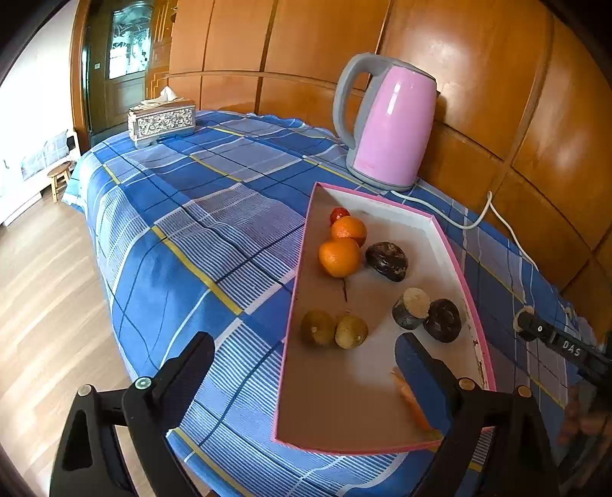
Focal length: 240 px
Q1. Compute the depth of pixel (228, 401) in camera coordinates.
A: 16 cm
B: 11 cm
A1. A

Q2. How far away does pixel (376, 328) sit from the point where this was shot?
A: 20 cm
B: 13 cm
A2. A

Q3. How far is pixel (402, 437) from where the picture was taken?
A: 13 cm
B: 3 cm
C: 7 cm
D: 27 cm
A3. A

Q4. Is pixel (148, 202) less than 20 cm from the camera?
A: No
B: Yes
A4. A

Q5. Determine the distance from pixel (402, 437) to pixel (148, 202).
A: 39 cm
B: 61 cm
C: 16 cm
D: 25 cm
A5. A

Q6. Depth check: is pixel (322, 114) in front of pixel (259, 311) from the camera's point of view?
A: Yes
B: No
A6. B

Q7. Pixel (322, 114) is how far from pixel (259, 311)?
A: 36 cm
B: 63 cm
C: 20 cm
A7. B

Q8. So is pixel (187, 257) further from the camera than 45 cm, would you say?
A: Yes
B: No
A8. B

